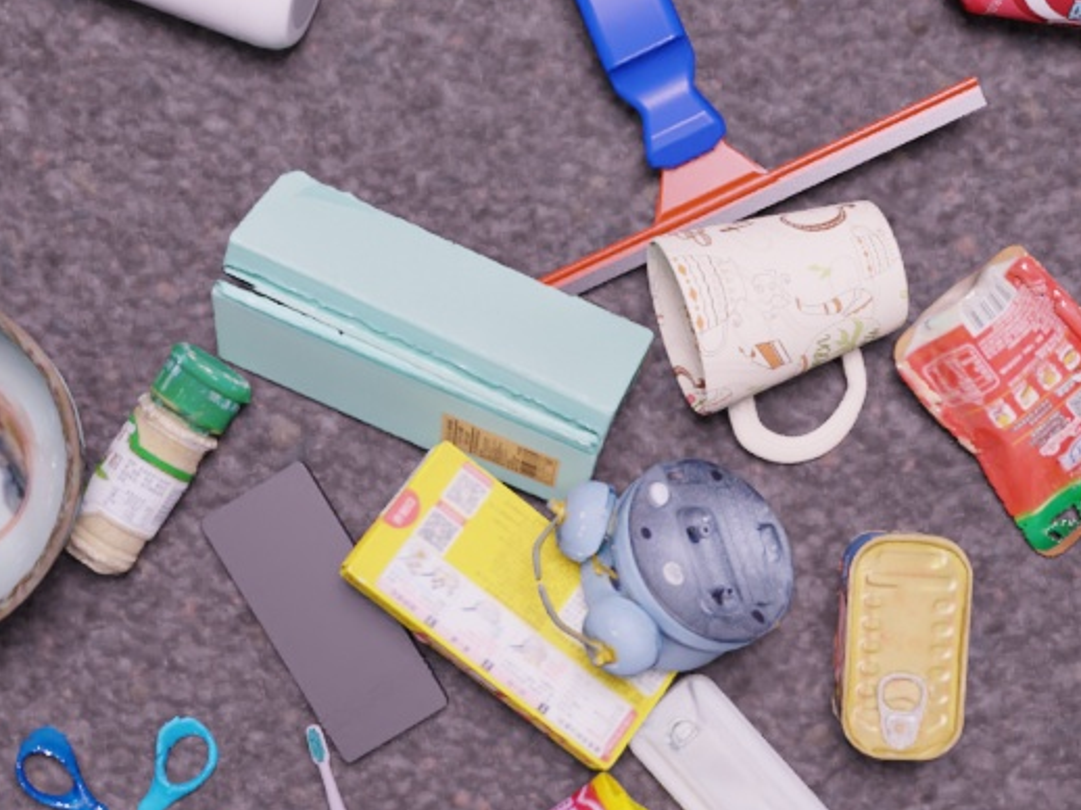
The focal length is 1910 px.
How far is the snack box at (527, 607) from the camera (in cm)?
86.9
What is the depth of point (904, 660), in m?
0.84
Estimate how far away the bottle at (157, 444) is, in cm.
88.0
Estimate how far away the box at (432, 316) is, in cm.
86.7
